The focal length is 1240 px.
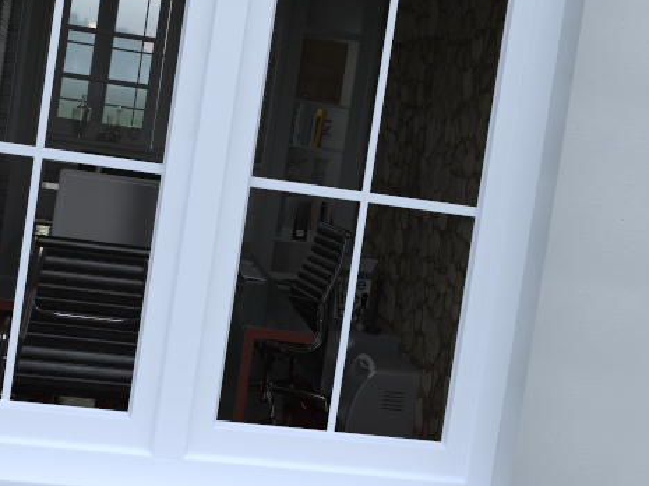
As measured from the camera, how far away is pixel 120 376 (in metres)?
4.61

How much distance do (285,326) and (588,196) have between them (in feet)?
6.95

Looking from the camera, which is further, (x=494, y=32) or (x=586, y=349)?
(x=494, y=32)

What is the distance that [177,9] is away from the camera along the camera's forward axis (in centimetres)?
855

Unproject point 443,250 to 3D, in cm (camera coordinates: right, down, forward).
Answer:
(59, 4, 617)

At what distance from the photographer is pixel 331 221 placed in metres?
8.66

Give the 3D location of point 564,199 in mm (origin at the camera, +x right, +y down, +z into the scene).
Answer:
(594, -109, 3032)

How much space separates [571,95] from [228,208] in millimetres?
898

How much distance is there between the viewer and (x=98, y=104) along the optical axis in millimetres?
8557

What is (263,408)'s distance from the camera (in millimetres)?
6661

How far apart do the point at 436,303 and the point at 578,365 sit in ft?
10.1

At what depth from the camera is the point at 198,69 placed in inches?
108

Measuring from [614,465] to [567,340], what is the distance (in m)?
0.35

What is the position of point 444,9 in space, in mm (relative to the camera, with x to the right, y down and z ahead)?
(666, -1297, 6783)

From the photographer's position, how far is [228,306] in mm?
2812

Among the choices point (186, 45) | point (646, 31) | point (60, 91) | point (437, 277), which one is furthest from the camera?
point (60, 91)

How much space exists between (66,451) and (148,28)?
20.1 feet

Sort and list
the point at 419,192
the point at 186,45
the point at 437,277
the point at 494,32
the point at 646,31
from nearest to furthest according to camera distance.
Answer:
the point at 186,45
the point at 646,31
the point at 494,32
the point at 437,277
the point at 419,192

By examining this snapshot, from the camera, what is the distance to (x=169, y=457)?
2818 mm

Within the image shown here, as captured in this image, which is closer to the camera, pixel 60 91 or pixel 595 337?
pixel 595 337

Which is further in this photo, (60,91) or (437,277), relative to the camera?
(60,91)

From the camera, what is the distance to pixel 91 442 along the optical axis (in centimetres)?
280

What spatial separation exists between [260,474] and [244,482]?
0.04 metres
